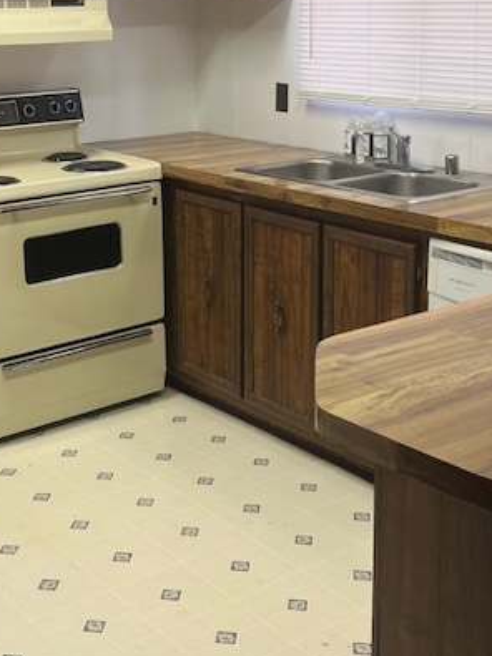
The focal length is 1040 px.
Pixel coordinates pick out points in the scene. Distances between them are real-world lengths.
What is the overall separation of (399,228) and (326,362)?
1.35 meters

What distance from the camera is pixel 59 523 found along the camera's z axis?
10.2 feet

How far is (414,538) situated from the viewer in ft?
6.23

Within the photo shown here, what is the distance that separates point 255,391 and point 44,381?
2.43ft

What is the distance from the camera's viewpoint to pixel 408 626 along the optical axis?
1.96 m

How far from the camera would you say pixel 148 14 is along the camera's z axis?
4.33 metres

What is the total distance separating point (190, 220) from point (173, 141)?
0.71 metres

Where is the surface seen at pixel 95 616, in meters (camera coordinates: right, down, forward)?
(-0.38, 0.72, 2.68)

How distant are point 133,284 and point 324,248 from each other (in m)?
0.88

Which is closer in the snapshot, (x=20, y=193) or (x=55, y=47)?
(x=20, y=193)

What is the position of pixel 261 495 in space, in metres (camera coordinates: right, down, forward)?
(0.05, 0.51, 3.29)

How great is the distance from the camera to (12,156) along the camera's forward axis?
13.0 feet

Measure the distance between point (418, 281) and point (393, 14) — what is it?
4.02ft

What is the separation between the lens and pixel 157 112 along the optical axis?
4.49 metres

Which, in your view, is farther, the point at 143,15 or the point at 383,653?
the point at 143,15

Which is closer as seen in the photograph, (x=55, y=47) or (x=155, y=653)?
(x=155, y=653)

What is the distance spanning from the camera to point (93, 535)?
3.04 m

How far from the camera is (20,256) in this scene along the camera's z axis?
11.4ft

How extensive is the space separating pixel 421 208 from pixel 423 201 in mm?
78

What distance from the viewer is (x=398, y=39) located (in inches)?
145

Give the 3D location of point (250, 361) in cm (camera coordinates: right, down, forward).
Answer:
(1, 11, 366)

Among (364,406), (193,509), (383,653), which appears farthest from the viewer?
(193,509)

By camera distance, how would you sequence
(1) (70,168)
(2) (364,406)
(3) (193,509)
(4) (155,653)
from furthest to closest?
(1) (70,168) > (3) (193,509) > (4) (155,653) > (2) (364,406)
